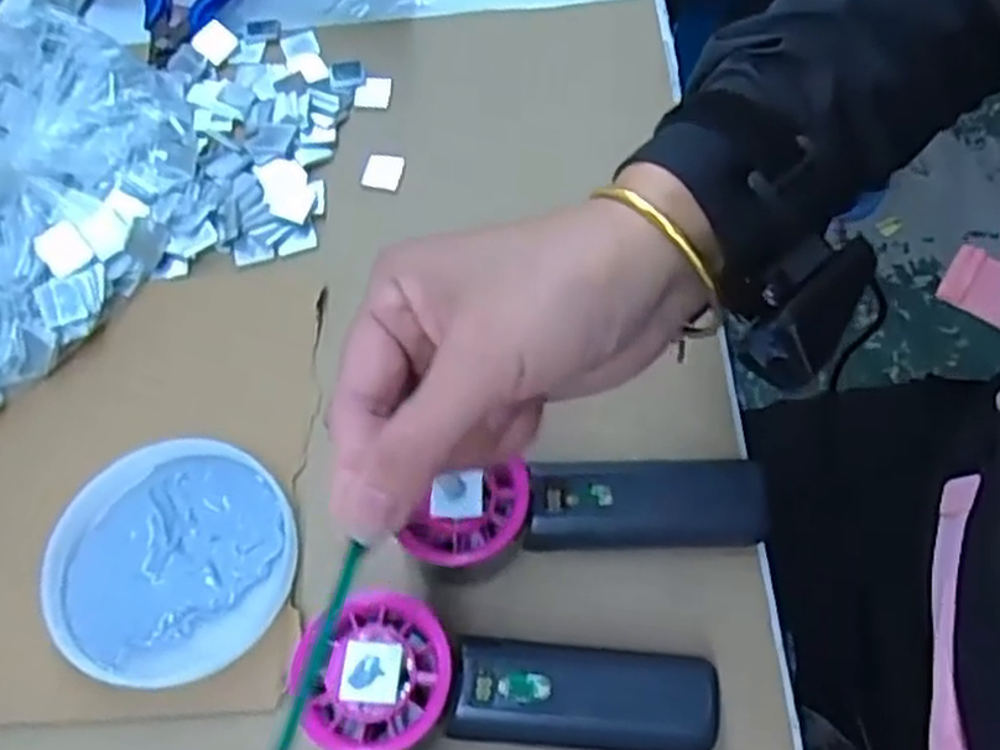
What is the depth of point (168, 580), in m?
0.37
